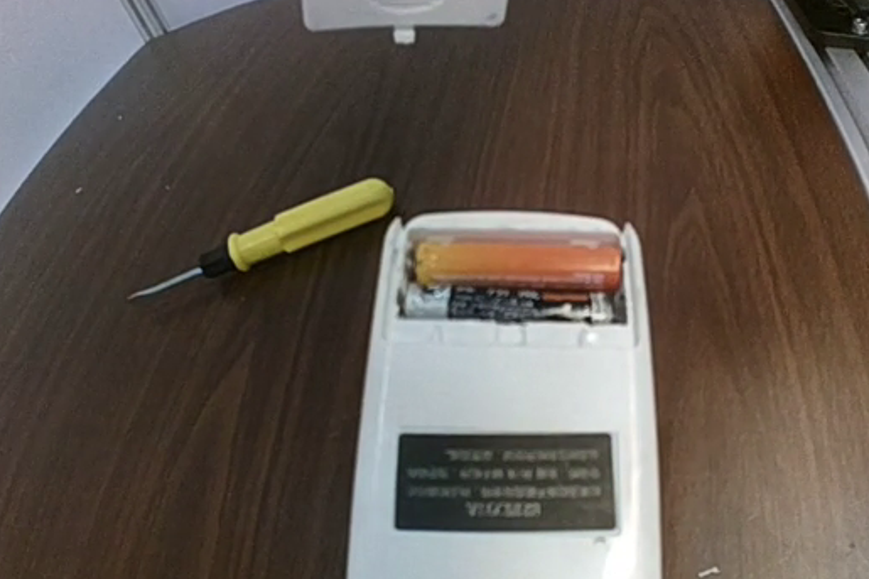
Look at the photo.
* **real length of the black label @ (x=456, y=481):** 0.036 m
* **width (the black label @ (x=456, y=481)):** 0.016 m
* **the yellow-handled screwdriver @ (x=333, y=215) observed depth:** 0.247 m
* **distance the yellow-handled screwdriver @ (x=333, y=215) to the black label @ (x=456, y=481):** 0.188 m
